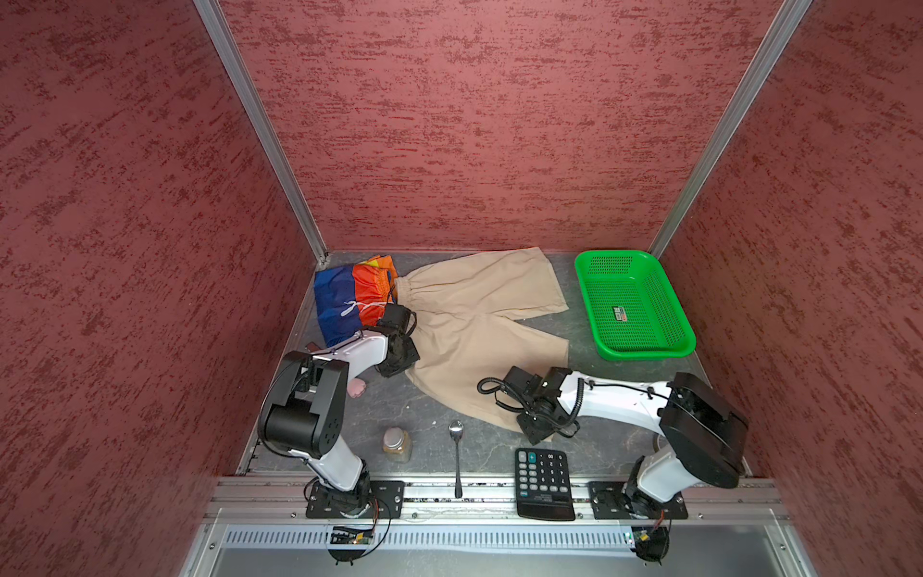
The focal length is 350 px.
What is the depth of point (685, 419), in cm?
44.4
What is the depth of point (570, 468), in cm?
79.8
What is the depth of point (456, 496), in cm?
77.0
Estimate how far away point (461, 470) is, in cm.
79.7
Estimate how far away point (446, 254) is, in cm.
125.2
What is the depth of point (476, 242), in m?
1.245
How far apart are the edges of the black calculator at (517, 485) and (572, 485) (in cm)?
11.9
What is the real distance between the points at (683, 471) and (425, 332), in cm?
66.2
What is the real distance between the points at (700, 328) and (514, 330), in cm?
55.8
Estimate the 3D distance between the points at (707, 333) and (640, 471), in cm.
55.8
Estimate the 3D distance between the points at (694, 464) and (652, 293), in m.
0.705
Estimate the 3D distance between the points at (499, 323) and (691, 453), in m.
0.615
